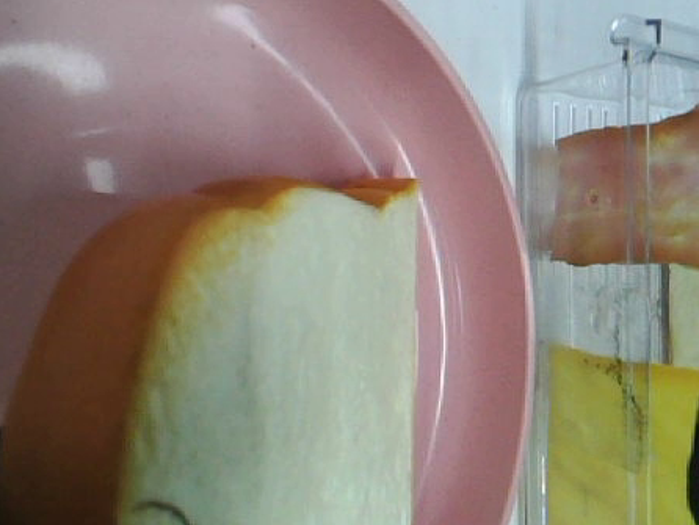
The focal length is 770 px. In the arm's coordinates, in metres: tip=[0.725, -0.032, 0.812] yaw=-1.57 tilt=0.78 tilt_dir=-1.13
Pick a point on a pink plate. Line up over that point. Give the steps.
Pink plate: at (104, 55)
Going straight down, the gripper lands at: (168, 364)
Error right in the picture ~ -0.015 m
Error up in the picture ~ 0.066 m
Picture right, in the arm's axes = (cos(yaw), sin(yaw)) = (cos(-1.57), sin(-1.57)) = (0.001, -1.000)
Picture up, in the arm's axes = (-sin(yaw), cos(yaw)) = (1.000, 0.001)
Move = error right * picture right + error up * picture up = -0.015 * (0.001, -1.000) + 0.066 * (1.000, 0.001) = (0.066, 0.015) m
New position = tip + move = (0.725, -0.032) + (0.066, 0.015) = (0.791, -0.017) m
Distance to move = sqrt(0.066**2 + 0.015**2) = 0.068 m
Lined up already (within 0.02 m)? 0.068 >= 0.02, so no
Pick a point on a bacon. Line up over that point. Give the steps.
Bacon: at (696, 212)
Going straight down, the gripper lands at: (168, 364)
Error right in the picture ~ 0.129 m
Error up in the picture ~ 0.036 m
Picture right, in the arm's axes = (cos(yaw), sin(yaw)) = (cos(-1.57), sin(-1.57)) = (0.001, -1.000)
Picture up, in the arm's axes = (-sin(yaw), cos(yaw)) = (1.000, 0.001)
Move = error right * picture right + error up * picture up = 0.129 * (0.001, -1.000) + 0.036 * (1.000, 0.001) = (0.036, -0.129) m
New position = tip + move = (0.725, -0.032) + (0.036, -0.129) = (0.761, -0.161) m
Distance to move = sqrt(0.036**2 + (-0.129)**2) = 0.134 m
Lined up already (within 0.02 m)? 0.134 >= 0.02, so no
